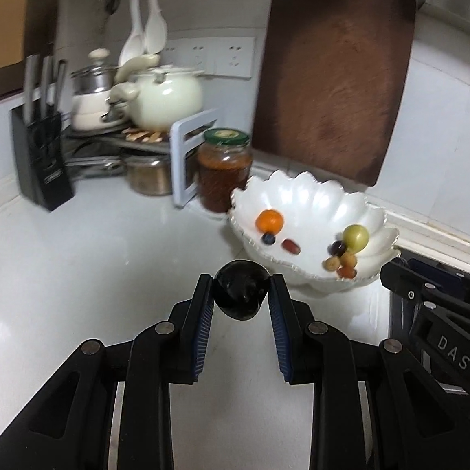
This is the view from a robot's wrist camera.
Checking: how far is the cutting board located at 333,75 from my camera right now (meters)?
0.368
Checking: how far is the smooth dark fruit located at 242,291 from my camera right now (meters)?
0.110
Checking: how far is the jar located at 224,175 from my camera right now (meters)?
0.420
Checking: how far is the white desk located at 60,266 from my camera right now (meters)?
0.316
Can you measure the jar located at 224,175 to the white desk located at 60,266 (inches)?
12.4
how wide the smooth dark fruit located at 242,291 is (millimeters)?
26
